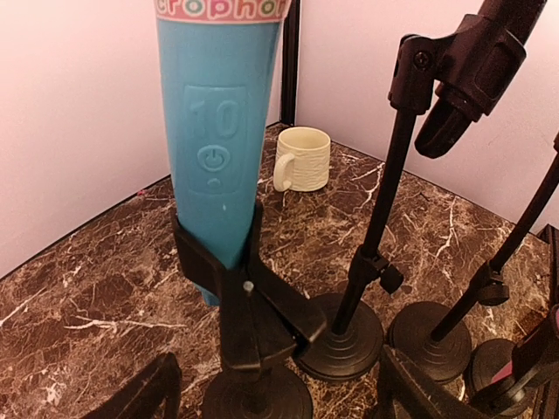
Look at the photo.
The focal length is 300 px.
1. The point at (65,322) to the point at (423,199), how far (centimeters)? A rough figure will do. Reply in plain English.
Just about 62 cm.
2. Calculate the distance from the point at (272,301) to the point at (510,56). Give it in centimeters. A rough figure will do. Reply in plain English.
That's roughly 17 cm.
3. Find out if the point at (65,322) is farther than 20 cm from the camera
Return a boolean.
True
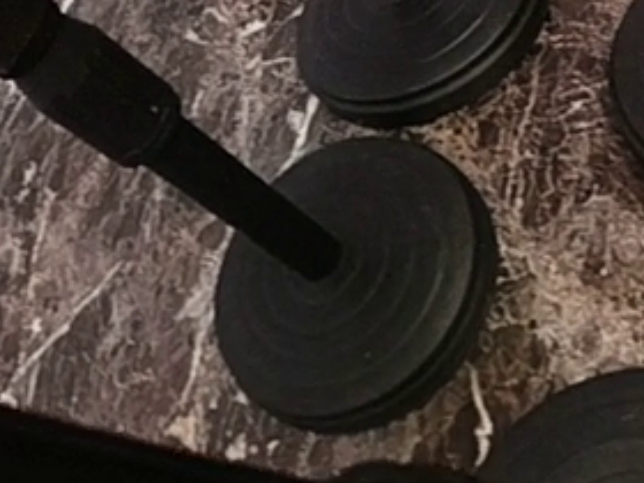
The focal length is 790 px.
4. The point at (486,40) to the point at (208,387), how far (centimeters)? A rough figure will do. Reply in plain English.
Just about 17 cm.
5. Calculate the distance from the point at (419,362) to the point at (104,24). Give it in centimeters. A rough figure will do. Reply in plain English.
That's roughly 34 cm.
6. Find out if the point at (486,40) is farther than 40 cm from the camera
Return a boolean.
False
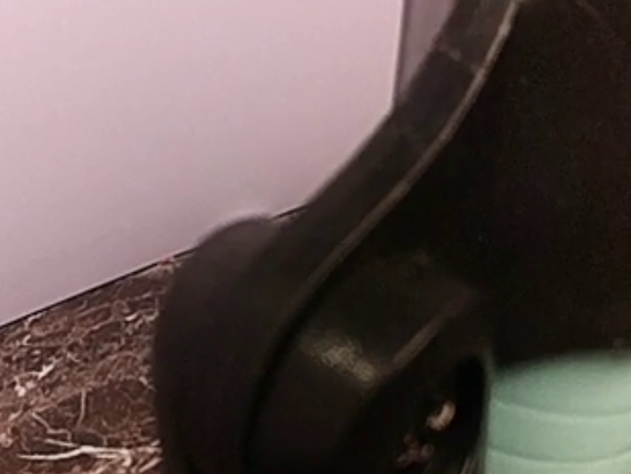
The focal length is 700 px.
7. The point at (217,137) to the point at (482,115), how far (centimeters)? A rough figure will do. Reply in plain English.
Just about 69 cm.
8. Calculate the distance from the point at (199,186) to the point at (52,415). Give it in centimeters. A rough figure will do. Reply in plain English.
That's roughly 32 cm.
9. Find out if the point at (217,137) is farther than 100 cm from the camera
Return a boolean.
False
